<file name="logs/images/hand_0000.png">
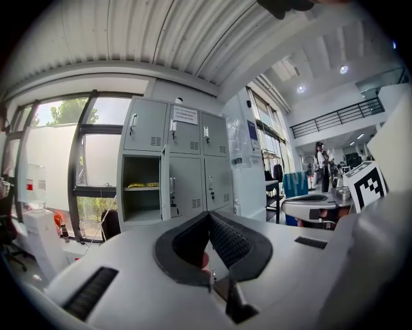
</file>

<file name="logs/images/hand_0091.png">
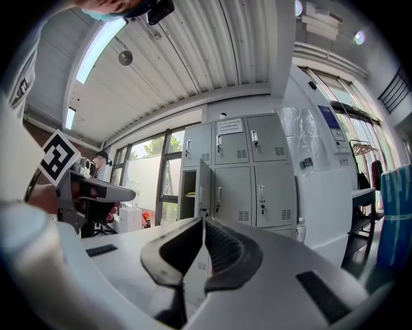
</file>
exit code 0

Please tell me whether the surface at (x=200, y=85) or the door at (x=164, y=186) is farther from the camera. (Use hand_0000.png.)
surface at (x=200, y=85)
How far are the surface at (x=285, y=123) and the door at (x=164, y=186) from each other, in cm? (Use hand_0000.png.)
671.4
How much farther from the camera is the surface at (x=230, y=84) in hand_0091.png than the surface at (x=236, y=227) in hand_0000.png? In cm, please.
131.3
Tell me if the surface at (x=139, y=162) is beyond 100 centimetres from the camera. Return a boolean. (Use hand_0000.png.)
false
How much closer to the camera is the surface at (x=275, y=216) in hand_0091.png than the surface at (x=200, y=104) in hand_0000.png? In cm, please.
95.1
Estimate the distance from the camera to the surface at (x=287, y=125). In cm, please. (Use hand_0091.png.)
66.7
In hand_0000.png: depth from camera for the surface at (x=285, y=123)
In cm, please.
446.1
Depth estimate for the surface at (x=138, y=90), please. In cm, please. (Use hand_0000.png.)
113.1
